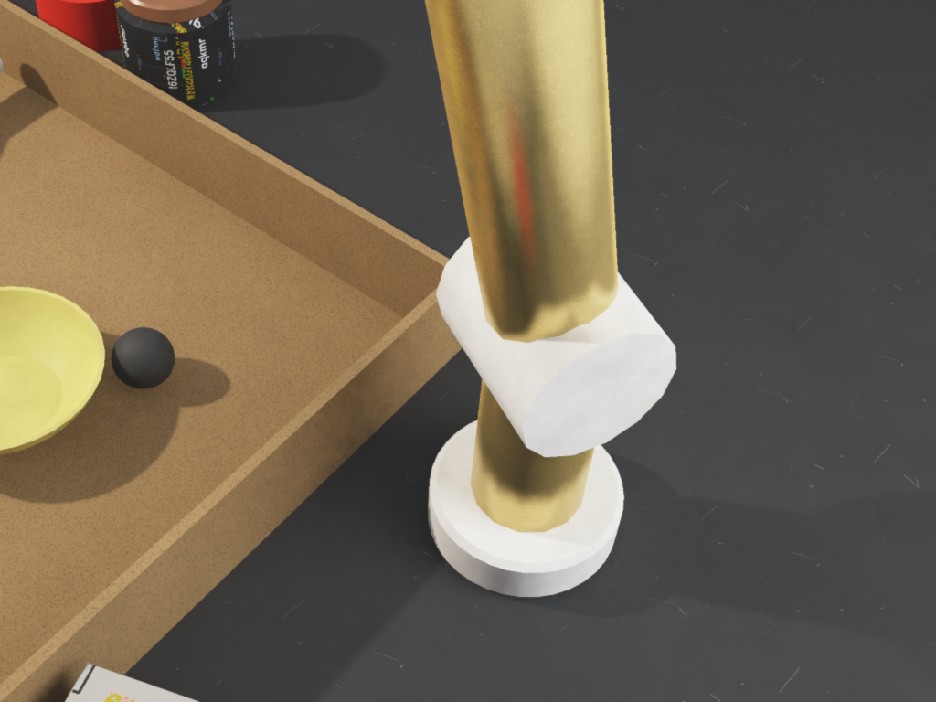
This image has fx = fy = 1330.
Q1. Determine the distance from the surface at x=491, y=590 to the surface at x=154, y=606. [centimeters] Just the number.
A1. 19.4

Q2. Range to the surface at x=491, y=590, in centimeters? Just the number.
A2. 78.7

Q3. By what amount is the ball at x=143, y=357 deeper than the surface at x=604, y=142, in centimeters? Just the number.
A3. 27.6

Q4. Which of the surface at x=154, y=606 and the surface at x=845, y=389 is the camera farther from?
A4. surface at x=845, y=389

Q5. Tell me which of the surface at x=130, y=91 and the surface at x=820, y=9 sits nearer to the lens.
A5. surface at x=130, y=91

Q6. For this image, determine the depth of the surface at x=689, y=295. [centimeters] Just the number.
A6. 95.5

Q7. How far would I have to move to get from the surface at x=820, y=9 to the ball at x=143, y=357 in a straight line, in centimeters? Just the number.
A7. 70.7

Q8. How far would I have to move to get from the surface at x=845, y=389 to the surface at x=130, y=91 in a straight line, in centimeters? Just the number.
A8. 54.8

